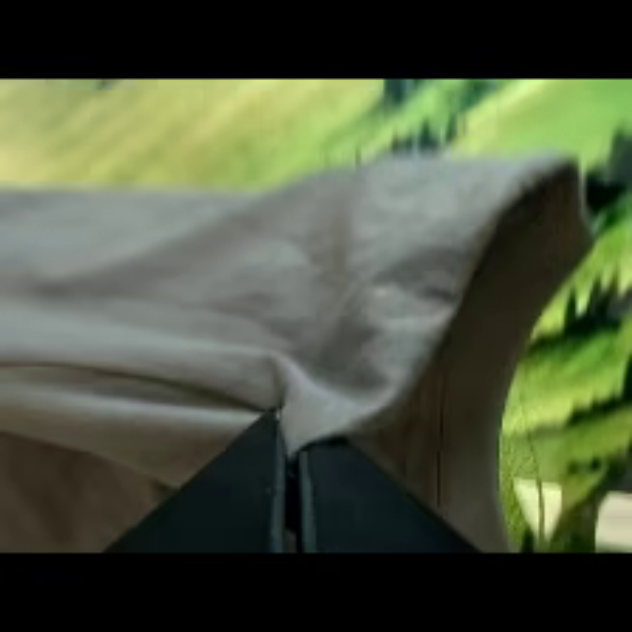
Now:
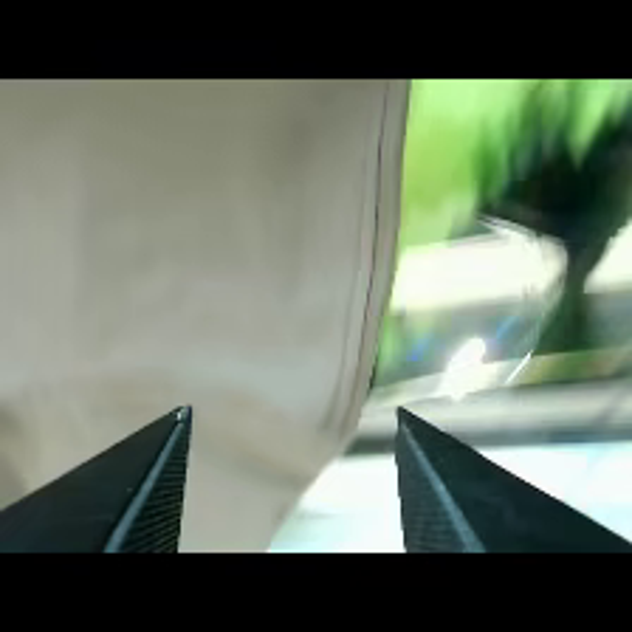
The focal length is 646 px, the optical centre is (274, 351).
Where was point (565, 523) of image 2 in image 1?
on the gripper
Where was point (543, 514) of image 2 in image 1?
on the gripper
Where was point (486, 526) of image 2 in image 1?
on the gripper
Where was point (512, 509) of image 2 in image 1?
on the gripper
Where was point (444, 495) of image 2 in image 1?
on the gripper
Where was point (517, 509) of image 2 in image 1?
on the gripper
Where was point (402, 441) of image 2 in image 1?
on the gripper
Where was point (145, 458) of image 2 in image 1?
on the gripper
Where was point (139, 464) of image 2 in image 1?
on the gripper
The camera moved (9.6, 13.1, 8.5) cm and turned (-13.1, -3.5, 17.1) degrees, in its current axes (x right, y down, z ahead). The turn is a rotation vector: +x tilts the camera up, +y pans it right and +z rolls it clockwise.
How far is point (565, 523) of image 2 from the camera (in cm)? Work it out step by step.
Match in image 1: it moves with the camera, so can't triangulate
Depth ≈ 10.6 cm
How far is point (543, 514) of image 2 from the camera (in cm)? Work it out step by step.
Match in image 1: it moves with the camera, so can't triangulate
Depth ≈ 10.9 cm
